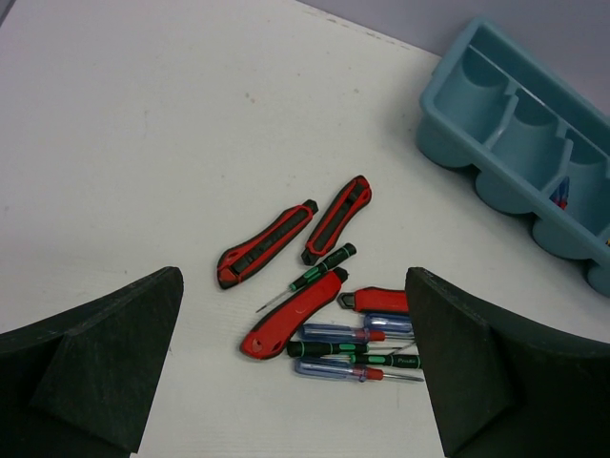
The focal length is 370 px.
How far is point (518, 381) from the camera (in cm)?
7.1
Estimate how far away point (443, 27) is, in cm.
65.8
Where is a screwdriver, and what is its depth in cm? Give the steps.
Position in the image: (339, 255)
Endpoints: (255, 312), (354, 246)
Apparent size = √((354 - 255)² + (312 - 246)²) = 119 px
Physical size ≈ 14.5 cm
Depth = focal length · physical size / apparent size = 370 · 14.5 / 119 = 45.1 cm
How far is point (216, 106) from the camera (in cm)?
49.5
